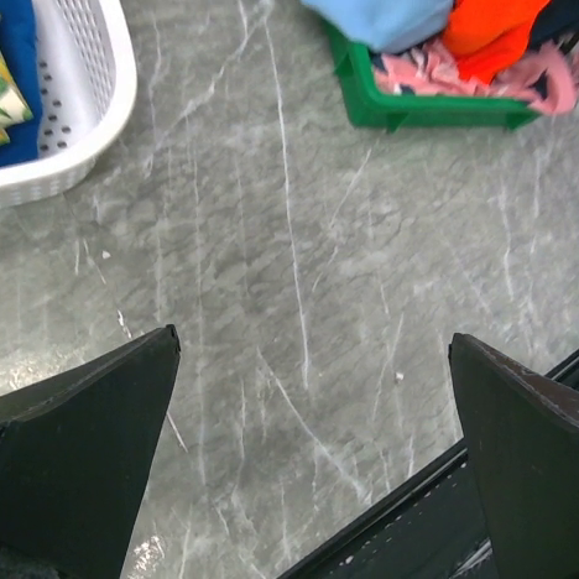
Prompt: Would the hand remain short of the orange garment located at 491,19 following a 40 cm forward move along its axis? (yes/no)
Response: no

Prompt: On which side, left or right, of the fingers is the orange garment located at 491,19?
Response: right

